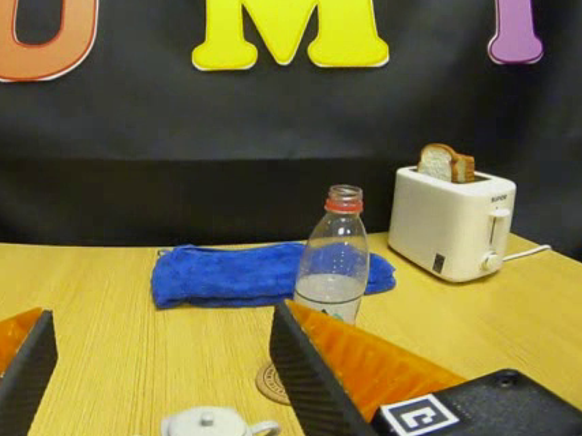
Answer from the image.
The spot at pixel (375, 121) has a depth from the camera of 70.9 centimetres.
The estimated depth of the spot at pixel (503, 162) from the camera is 78.1 centimetres.
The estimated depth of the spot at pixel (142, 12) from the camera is 61.9 centimetres.
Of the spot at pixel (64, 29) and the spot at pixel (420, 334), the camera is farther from the spot at pixel (64, 29).
